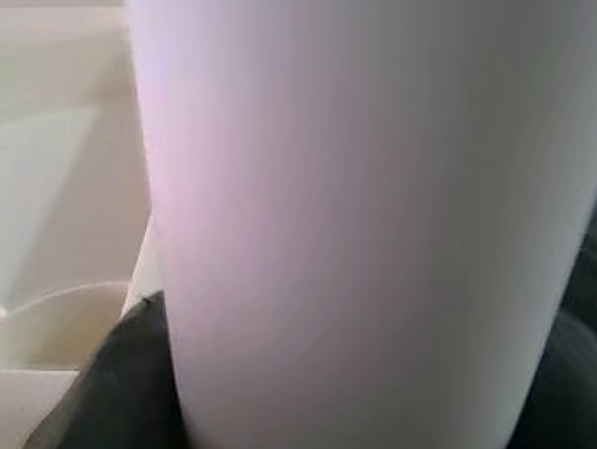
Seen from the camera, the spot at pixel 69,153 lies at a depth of 25.4 cm.
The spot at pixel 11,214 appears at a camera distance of 22.2 cm.
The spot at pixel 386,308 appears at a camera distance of 5.3 cm.
